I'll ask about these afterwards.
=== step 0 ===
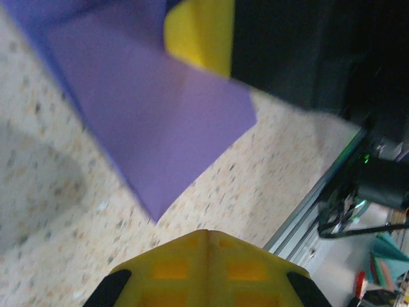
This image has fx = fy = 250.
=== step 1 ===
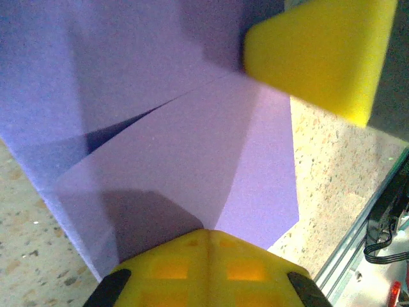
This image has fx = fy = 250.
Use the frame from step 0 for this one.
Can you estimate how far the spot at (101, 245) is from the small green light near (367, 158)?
Approximately 351 millimeters.
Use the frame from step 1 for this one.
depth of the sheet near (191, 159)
It's 78 millimeters away.
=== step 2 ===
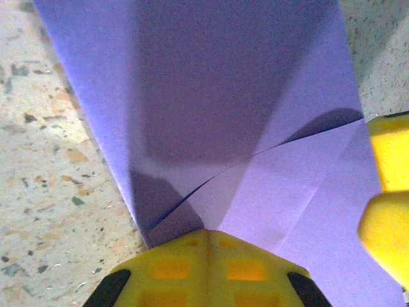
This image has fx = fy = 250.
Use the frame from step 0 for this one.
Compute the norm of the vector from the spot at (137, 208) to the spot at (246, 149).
It's about 85 millimeters.
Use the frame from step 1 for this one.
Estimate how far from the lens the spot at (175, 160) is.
Approximately 74 millimeters.
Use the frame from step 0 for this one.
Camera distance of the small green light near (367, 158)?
Close to 336 millimeters.
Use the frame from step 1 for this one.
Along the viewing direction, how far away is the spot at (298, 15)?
It's roughly 64 millimeters from the lens.
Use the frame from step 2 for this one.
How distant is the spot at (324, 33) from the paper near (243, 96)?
It's about 50 millimeters.
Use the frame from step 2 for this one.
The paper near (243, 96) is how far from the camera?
It's about 86 millimeters away.
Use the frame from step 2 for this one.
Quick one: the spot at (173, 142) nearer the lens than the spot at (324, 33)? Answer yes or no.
yes
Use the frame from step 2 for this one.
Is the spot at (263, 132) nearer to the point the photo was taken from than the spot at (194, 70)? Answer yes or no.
no
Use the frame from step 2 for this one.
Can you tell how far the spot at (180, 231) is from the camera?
Somewhere near 85 millimeters.
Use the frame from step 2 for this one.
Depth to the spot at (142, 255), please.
Roughly 71 millimeters.
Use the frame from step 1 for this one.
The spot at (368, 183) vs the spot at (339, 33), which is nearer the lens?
Going with the spot at (339, 33).
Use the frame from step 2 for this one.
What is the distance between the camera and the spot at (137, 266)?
I'd estimate 65 millimeters.
